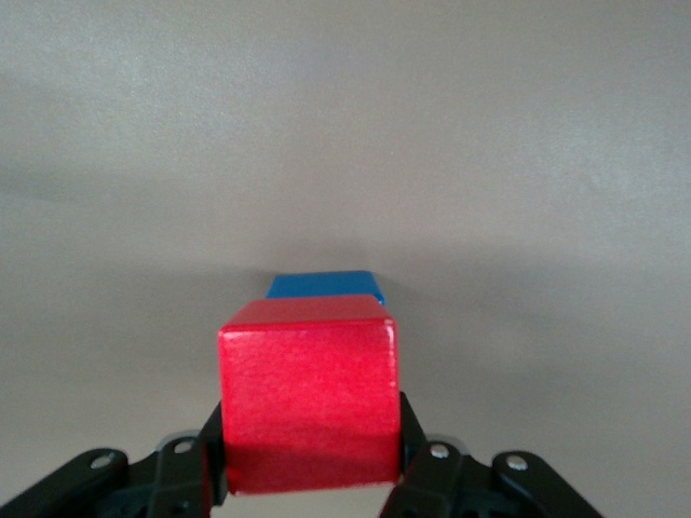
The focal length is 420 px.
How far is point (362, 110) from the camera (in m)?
0.198
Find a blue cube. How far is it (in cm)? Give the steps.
Location: (322, 283)
Edges: (273, 282), (380, 288)
Span in pixels = √((380 - 273)² + (288 - 282)²) = 107 px
Actual span ≈ 5.1 cm
Distance = focal length · actual span / span in pixels = 420 · 5.1 / 107 = 20.0 cm
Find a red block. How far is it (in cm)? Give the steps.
Location: (310, 364)
Edges: (221, 398), (398, 389)
Span in pixels = √((398 - 221)² + (398 - 389)²) = 177 px
Actual span ≈ 5.0 cm
Distance = focal length · actual span / span in pixels = 420 · 5.0 / 177 = 11.9 cm
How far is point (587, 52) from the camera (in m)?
0.200
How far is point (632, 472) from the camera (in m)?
0.247
